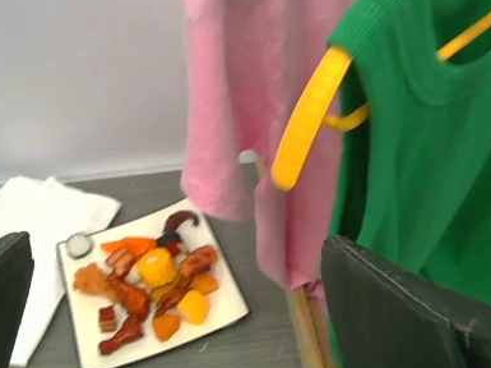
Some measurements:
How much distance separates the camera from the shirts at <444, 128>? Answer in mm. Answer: 295
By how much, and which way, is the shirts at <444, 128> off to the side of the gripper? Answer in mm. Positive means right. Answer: 158
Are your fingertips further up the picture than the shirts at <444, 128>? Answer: no
